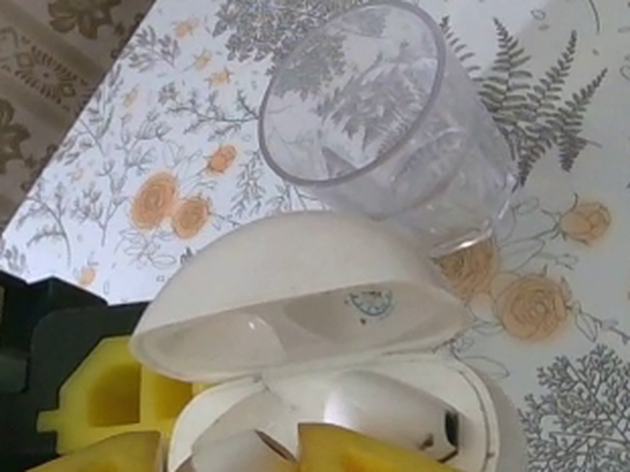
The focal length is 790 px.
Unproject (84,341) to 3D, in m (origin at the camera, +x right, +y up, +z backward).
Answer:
(-0.041, -0.019, -0.139)

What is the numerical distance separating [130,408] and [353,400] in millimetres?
53

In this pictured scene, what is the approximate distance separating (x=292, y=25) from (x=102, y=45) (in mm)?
254

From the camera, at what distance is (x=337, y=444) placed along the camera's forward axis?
8.7 cm

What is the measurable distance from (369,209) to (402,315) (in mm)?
207

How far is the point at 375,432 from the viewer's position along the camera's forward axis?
0.099m

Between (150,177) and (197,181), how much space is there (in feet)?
0.150

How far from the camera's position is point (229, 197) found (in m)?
0.457

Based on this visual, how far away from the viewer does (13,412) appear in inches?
5.38

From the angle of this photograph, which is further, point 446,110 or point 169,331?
point 446,110

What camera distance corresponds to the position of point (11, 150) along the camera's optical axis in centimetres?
65.4

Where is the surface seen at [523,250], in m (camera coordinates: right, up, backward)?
(0.085, -0.005, -0.339)

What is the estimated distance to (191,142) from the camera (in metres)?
0.499

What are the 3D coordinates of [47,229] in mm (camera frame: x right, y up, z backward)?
(-193, 4, -554)

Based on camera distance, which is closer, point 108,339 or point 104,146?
point 108,339

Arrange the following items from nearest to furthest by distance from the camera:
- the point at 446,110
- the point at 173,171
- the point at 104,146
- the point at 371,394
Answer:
the point at 371,394
the point at 446,110
the point at 173,171
the point at 104,146

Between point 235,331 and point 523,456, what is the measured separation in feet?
0.131

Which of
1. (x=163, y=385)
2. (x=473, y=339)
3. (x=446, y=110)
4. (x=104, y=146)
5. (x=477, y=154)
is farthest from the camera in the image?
(x=104, y=146)

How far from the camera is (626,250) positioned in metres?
0.316

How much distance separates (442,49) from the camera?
28.7cm

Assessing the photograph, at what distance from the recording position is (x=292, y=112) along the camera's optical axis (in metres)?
0.331

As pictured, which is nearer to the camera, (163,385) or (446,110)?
(163,385)
